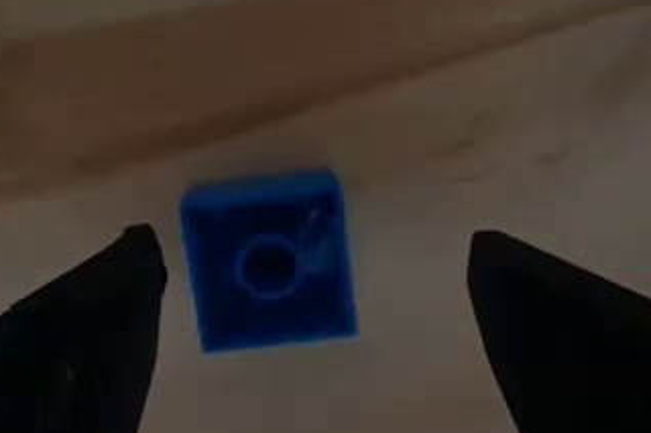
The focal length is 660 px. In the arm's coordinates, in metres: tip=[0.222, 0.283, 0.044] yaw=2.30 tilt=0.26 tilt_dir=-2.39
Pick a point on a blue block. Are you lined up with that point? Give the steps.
Blue block: pixel (259, 222)
Going straight down, the gripper lands at: (318, 234)
Offset right in the image ≈ -0.012 m
Offset up in the image ≈ 0.003 m
Image right, in the arm's axes = (cos(yaw), sin(yaw)) = (cos(2.30), sin(2.30)) = (-0.666, 0.746)
Image up, in the arm's axes = (-sin(yaw), cos(yaw)) = (-0.746, -0.666)
Move = offset right * image right + offset up * image up = -0.012 * (-0.666, 0.746) + 0.003 * (-0.746, -0.666) = (0.006, -0.011) m
New position = tip + move = (0.222, 0.283) + (0.006, -0.011) = (0.228, 0.272) m
Distance to move = sqrt(0.006^2 + (-0.011)^2) = 0.013 m
Lined up (within 0.02 m)? 0.013 < 0.02, so yes
